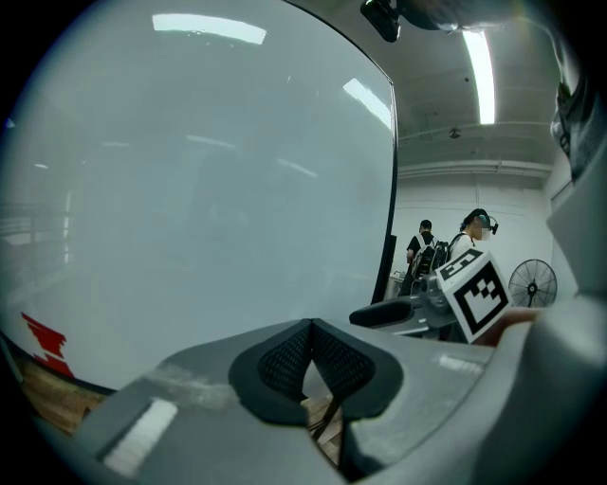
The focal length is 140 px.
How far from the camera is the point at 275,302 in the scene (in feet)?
0.61

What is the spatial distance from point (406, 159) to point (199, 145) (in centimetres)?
379.8

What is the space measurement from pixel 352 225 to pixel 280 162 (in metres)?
0.16

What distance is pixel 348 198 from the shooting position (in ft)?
0.77

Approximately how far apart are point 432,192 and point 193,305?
360.8 centimetres

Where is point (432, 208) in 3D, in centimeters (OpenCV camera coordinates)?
(251.0, -69.7, 225.2)

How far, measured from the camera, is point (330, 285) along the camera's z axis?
0.785 feet

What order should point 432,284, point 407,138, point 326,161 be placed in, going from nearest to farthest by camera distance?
point 432,284
point 326,161
point 407,138

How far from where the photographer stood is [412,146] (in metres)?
2.23

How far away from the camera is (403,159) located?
2579 mm

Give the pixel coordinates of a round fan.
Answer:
(534, 282)

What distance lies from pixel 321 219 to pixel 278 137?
0.13 metres

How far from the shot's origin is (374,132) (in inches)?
9.80

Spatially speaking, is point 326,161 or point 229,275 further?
point 326,161

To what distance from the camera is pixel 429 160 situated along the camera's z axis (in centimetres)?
213.4

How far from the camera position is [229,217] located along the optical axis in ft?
0.47

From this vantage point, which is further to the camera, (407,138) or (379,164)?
(407,138)

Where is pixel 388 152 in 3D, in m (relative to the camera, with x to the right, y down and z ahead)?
(0.199, -0.224, 0.284)
